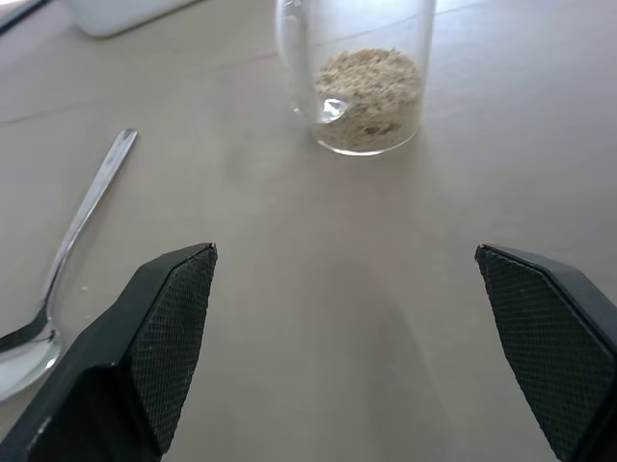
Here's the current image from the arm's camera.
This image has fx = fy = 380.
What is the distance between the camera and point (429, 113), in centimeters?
About 19.0 centimeters
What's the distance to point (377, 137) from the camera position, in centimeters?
About 17.9 centimeters
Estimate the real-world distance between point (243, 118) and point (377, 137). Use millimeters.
About 75 millimeters
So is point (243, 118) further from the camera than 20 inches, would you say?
No
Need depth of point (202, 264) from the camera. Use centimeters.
About 9.2 centimeters
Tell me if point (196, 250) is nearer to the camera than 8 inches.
Yes
